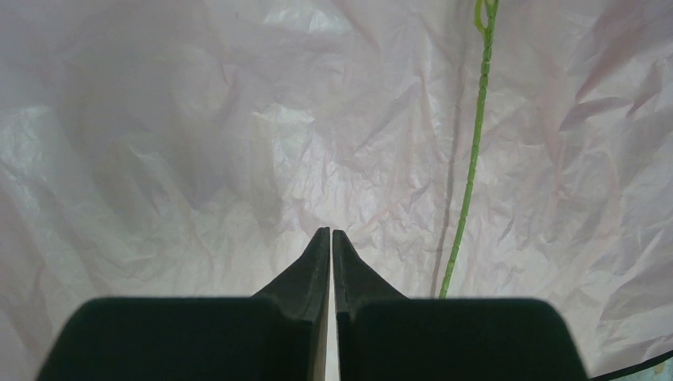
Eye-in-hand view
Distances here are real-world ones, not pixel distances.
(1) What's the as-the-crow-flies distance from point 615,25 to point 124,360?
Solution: About 0.378 m apart.
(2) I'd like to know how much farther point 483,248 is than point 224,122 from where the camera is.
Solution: Something like 0.093 m.
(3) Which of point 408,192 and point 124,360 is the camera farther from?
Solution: Point 408,192.
